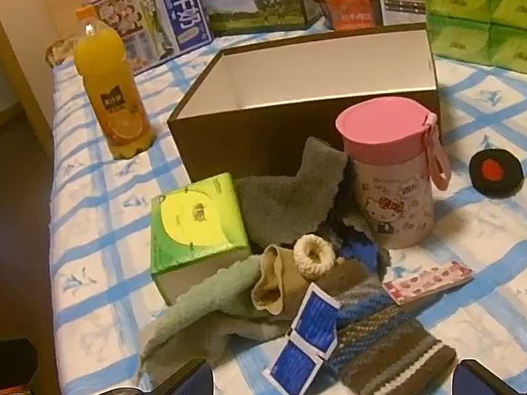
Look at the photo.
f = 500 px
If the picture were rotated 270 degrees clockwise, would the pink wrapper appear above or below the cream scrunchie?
above
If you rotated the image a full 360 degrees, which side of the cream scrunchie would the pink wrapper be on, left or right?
right
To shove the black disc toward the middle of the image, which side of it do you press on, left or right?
right
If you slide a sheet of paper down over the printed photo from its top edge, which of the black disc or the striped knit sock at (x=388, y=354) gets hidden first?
the black disc
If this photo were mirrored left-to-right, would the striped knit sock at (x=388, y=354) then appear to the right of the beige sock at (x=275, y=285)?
no
